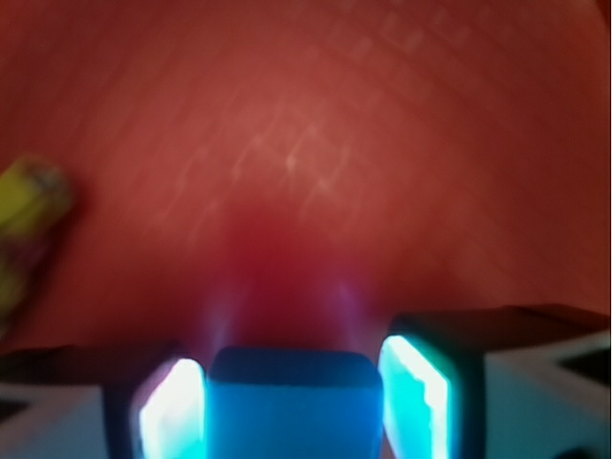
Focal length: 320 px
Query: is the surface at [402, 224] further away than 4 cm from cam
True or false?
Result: True
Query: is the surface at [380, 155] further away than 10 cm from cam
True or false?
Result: False
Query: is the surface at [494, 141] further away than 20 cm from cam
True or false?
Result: False
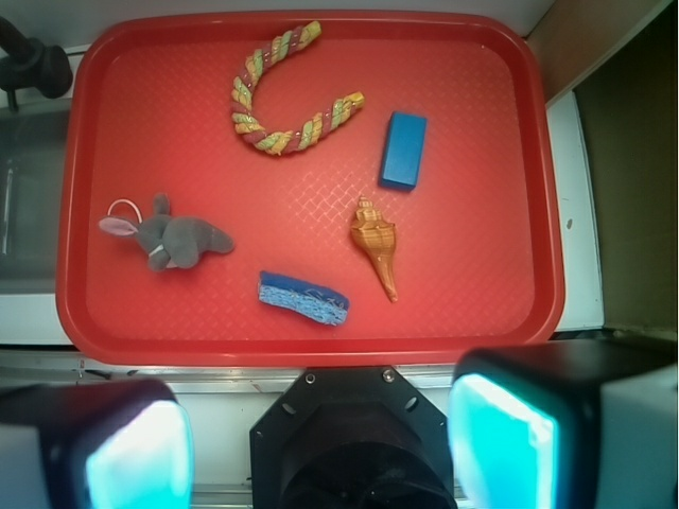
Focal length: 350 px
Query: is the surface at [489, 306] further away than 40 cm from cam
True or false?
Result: False
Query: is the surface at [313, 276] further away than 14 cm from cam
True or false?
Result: True
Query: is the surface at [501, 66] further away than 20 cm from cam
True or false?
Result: True
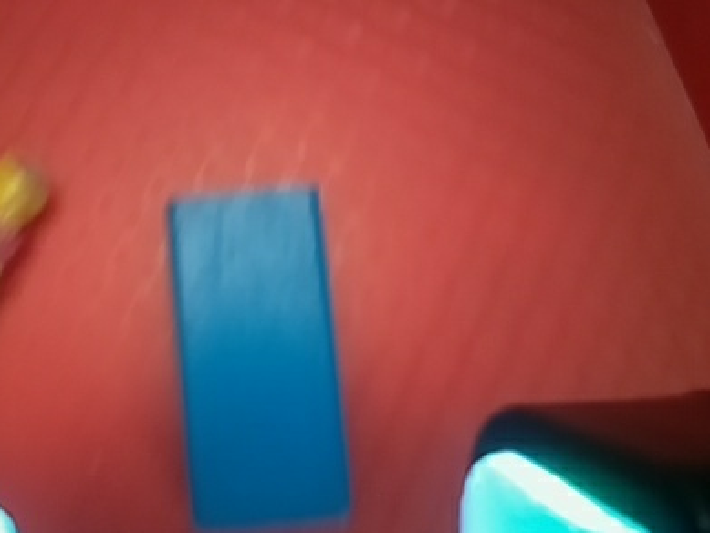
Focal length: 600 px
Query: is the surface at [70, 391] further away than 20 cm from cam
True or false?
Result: False
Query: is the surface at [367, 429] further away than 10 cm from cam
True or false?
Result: True
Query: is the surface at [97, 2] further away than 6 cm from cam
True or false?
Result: True
